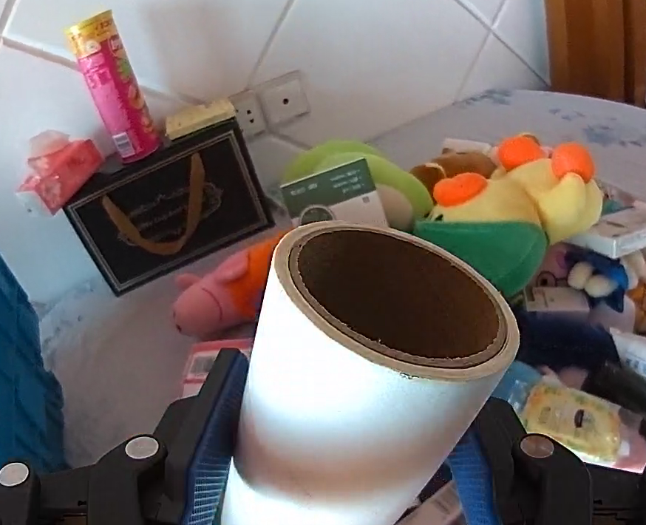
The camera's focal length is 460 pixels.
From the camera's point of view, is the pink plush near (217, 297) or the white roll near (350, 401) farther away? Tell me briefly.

It's the pink plush.

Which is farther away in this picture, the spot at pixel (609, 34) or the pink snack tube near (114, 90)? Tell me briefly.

Probably the spot at pixel (609, 34).

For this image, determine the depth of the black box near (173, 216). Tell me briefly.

It's 62.8 centimeters away.

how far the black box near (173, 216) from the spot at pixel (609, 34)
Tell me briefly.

They're about 103.0 centimeters apart.

